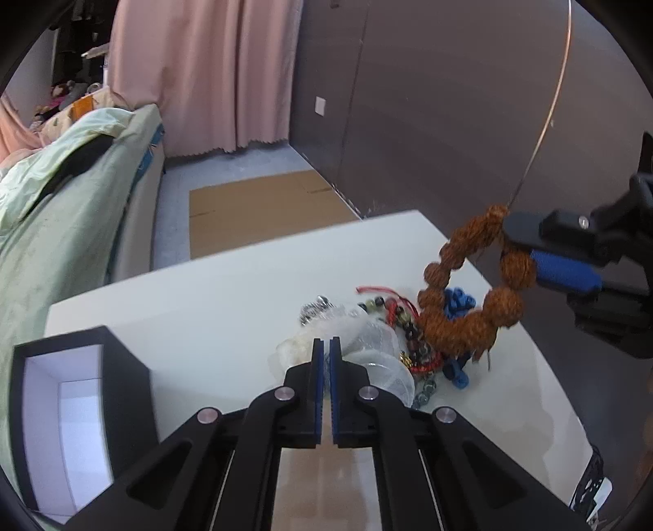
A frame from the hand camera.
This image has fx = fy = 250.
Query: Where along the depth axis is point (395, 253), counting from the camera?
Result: 23.5 centimeters
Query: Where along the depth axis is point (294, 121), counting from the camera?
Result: 135.3 centimeters
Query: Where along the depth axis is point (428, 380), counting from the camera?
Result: 15.3 centimeters
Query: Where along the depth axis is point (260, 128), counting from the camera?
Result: 131.3 centimeters
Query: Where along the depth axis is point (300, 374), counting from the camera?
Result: 9.2 centimeters
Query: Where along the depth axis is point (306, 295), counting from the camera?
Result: 19.3 centimeters
